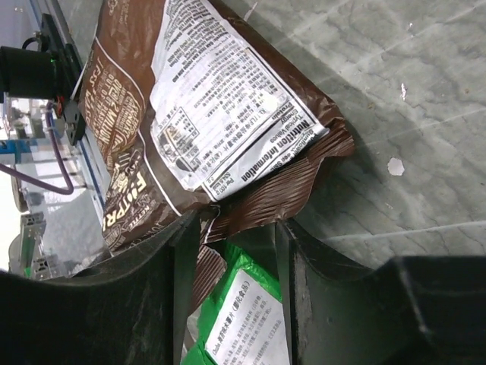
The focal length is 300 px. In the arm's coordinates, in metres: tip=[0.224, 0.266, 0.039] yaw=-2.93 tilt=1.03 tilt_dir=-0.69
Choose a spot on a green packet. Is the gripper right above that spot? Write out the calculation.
Green packet: pixel (240, 323)
Where the gripper would land: (242, 214)
Offset right in the image ≈ -0.010 m
Offset up in the image ≈ -0.069 m
Image right, in the arm's axes = (cos(yaw), sin(yaw)) = (cos(-2.93), sin(-2.93)) = (-0.978, -0.210)
Image up, in the arm's axes = (-sin(yaw), cos(yaw)) = (0.210, -0.978)
Move = offset right × image right + offset up × image up = -0.010 × (-0.978, -0.210) + (-0.069) × (0.210, -0.978) = (-0.005, 0.070) m
New position = tip + move = (0.224, 0.266) + (-0.005, 0.070) = (0.219, 0.336) m
Distance to move = √((-0.005)² + 0.070²) = 0.070 m
Lined up (within 0.02 m)? 0.070 ≥ 0.02, so no
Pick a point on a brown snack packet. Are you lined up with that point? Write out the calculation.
Brown snack packet: pixel (164, 153)
Where the gripper would land: (242, 214)
Offset right in the image ≈ -0.040 m
Offset up in the image ≈ 0.028 m
Image right, in the arm's axes = (cos(yaw), sin(yaw)) = (cos(-2.93), sin(-2.93)) = (-0.978, -0.210)
Image up, in the arm's axes = (-sin(yaw), cos(yaw)) = (0.210, -0.978)
Move = offset right × image right + offset up × image up = -0.040 × (-0.978, -0.210) + 0.028 × (0.210, -0.978) = (0.045, -0.019) m
New position = tip + move = (0.224, 0.266) + (0.045, -0.019) = (0.269, 0.247) m
Distance to move = √(0.045² + (-0.019)²) = 0.049 m
Lined up (within 0.02 m)? 0.049 ≥ 0.02, so no
